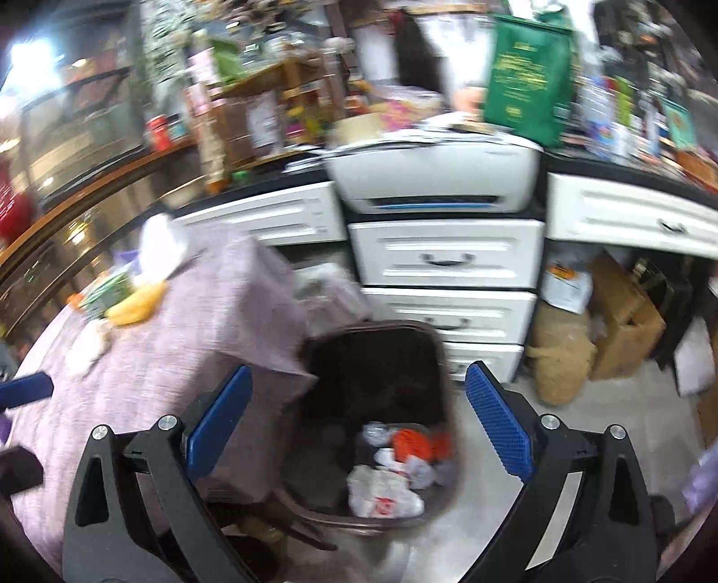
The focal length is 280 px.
- Distance from camera: which is greater, the spot at x=142, y=308 or the spot at x=452, y=332?
- I think the spot at x=452, y=332.
- Estimate the true distance between the spot at x=360, y=389 and the spot at x=178, y=130.
- 124.3 cm or so.
- What's the camera depth reading for the spot at x=164, y=92?
- It's 87.7 cm away.
- How far does the camera sit from the spot at x=519, y=210?
- Maybe 48.7 cm.
